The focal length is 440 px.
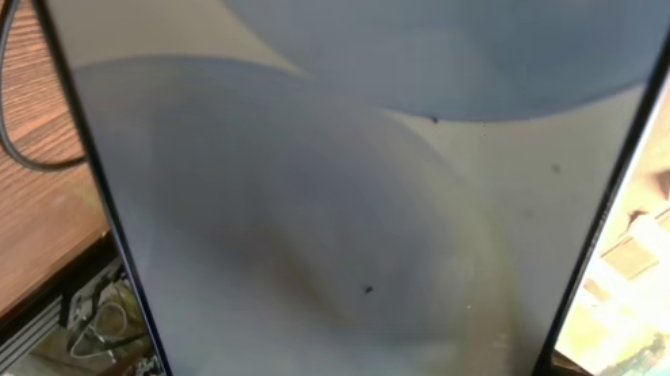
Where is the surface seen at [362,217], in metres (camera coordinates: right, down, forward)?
(0.004, 0.005, 0.068)

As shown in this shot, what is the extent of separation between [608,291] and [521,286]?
3.691 ft

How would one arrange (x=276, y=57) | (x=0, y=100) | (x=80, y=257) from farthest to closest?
1. (x=80, y=257)
2. (x=0, y=100)
3. (x=276, y=57)

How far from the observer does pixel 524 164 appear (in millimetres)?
62

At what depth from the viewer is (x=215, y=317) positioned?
8.0cm

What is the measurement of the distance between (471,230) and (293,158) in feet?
0.10

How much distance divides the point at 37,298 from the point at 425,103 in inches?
18.14

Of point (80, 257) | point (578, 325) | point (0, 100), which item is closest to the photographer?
point (0, 100)

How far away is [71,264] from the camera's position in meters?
0.43

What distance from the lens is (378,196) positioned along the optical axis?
0.216ft

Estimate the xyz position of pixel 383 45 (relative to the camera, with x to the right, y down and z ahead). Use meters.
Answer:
(0.006, -0.018, 0.056)

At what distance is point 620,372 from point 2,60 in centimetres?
137.5

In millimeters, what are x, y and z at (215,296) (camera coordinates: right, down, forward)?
(-21, 19, 78)

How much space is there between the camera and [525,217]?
6.6 cm

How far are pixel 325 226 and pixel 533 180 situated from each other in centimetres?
3.2

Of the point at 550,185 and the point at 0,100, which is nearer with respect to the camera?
the point at 550,185

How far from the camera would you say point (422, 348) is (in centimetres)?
8.1

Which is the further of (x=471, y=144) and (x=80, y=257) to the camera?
(x=80, y=257)

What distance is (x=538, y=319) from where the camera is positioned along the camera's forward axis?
2.92 inches

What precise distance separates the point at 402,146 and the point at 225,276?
0.04 meters

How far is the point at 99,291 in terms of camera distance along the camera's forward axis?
45.3 cm

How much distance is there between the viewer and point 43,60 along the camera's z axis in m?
0.25
